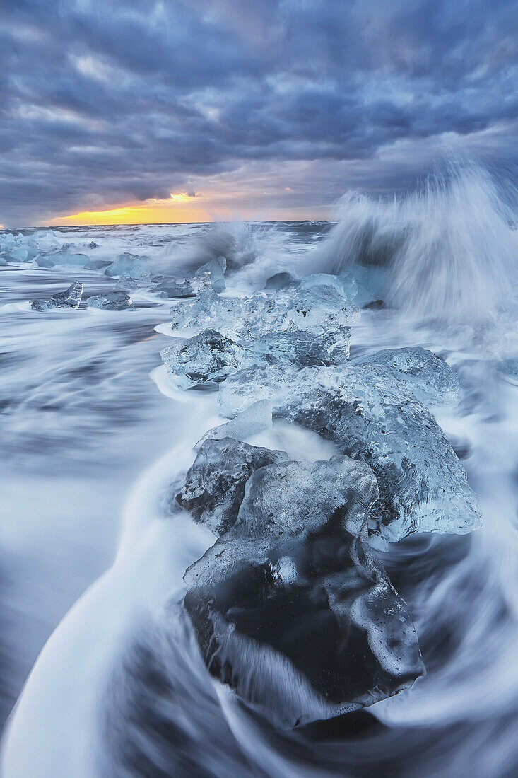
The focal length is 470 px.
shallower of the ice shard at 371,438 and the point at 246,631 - the point at 246,631
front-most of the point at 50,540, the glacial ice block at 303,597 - the glacial ice block at 303,597
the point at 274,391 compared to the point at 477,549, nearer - the point at 477,549
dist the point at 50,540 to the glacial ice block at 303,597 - 3 feet
